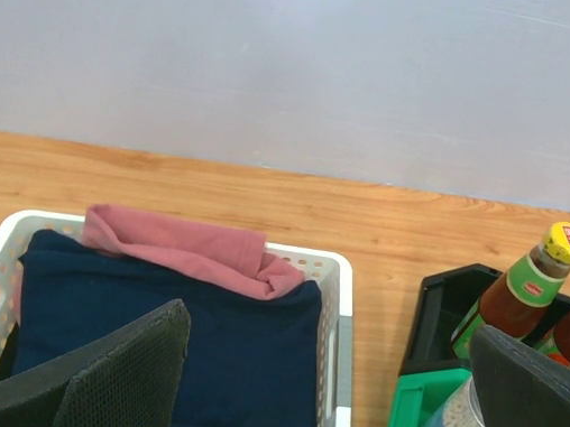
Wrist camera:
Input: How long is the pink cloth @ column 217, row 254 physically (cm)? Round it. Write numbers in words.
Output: Nineteen centimetres
